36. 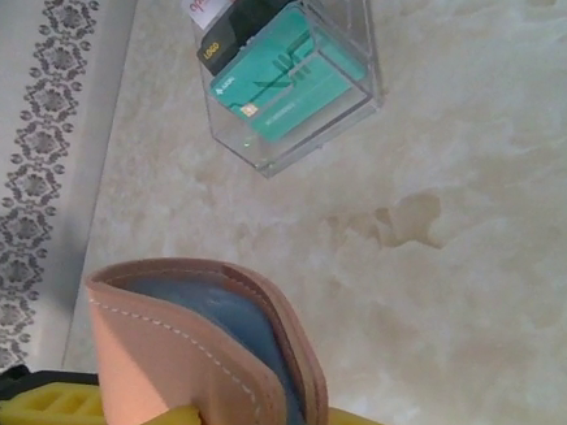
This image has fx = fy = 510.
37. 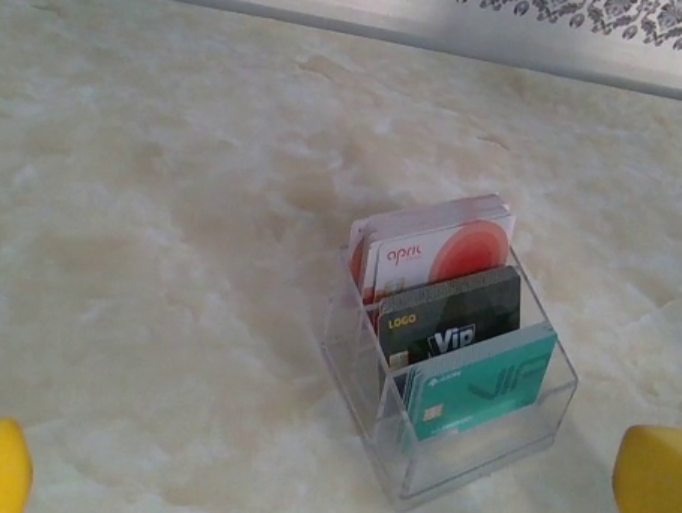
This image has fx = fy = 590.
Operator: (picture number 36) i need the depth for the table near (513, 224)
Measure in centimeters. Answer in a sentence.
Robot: The range from the camera to the table near (513, 224) is 21.3 cm.
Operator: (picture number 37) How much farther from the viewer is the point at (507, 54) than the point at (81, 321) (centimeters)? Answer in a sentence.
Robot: Relative to the camera, the point at (507, 54) is deeper than the point at (81, 321) by 28.1 cm.
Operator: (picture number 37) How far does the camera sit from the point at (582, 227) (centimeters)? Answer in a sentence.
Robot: In camera coordinates, the point at (582, 227) has a depth of 45.2 cm.
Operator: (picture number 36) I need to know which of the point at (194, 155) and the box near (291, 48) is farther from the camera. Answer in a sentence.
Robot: Of the point at (194, 155) and the box near (291, 48), the one farther from the camera is the point at (194, 155).
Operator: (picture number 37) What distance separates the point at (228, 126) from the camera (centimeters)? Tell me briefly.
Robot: The point at (228, 126) sits 41.6 cm from the camera.
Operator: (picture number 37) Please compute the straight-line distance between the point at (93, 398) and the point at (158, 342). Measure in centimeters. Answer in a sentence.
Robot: The real-world distance between the point at (93, 398) and the point at (158, 342) is approximately 4.2 cm.
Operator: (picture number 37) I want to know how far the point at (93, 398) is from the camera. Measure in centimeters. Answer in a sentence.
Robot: From where the picture was taken, the point at (93, 398) is about 28.2 cm away.
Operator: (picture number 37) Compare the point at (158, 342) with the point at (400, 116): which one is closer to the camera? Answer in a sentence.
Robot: Looking at the point at (158, 342) and the point at (400, 116), what sits nearer the lens is the point at (158, 342).
